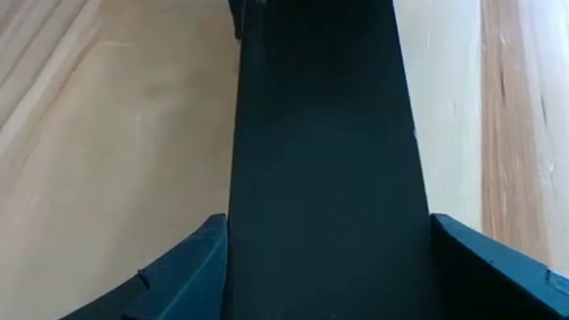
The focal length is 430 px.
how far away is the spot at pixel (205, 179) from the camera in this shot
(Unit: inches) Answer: approx. 6.4in
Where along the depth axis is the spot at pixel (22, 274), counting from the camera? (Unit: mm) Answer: approx. 144mm
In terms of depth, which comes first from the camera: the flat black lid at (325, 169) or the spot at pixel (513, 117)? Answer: the flat black lid at (325, 169)
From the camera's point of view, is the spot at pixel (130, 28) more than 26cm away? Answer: nope
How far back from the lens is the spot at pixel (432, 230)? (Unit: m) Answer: approx. 0.098m
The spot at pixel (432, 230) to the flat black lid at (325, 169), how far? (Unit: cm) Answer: approx. 2.9cm
